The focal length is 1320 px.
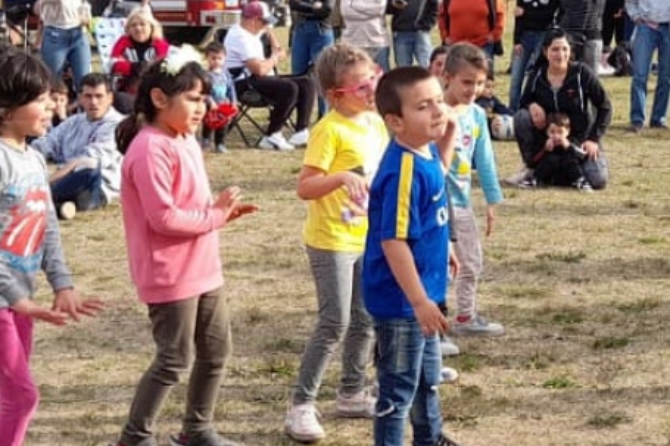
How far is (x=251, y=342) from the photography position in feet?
21.5

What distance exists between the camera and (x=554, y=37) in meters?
10.5

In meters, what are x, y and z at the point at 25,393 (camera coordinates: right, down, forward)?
(-0.95, 0.53, 4.23)

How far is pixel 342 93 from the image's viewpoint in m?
4.96

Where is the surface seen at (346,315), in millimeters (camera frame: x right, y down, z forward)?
(47, 358, 5116)

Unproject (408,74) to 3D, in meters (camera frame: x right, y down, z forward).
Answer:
(0.24, -0.49, 4.31)

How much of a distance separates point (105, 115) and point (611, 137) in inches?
202

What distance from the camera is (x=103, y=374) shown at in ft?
20.0

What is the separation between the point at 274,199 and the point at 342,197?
17.0 ft

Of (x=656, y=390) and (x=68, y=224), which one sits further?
(x=68, y=224)

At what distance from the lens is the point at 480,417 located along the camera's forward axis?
17.6 ft

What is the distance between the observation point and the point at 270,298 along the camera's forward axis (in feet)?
24.1

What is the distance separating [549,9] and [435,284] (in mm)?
9225

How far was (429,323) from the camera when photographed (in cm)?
414

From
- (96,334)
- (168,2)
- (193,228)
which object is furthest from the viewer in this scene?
(168,2)

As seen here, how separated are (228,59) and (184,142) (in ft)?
27.6

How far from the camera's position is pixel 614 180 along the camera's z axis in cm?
1066

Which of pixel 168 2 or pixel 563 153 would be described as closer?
pixel 563 153

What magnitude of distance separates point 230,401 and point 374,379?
0.63 m

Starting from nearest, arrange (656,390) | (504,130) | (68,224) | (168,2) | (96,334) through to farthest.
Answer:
(656,390)
(96,334)
(68,224)
(504,130)
(168,2)

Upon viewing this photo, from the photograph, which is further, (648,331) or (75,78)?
(75,78)

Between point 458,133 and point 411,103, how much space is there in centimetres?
175

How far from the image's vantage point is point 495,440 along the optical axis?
16.7 feet
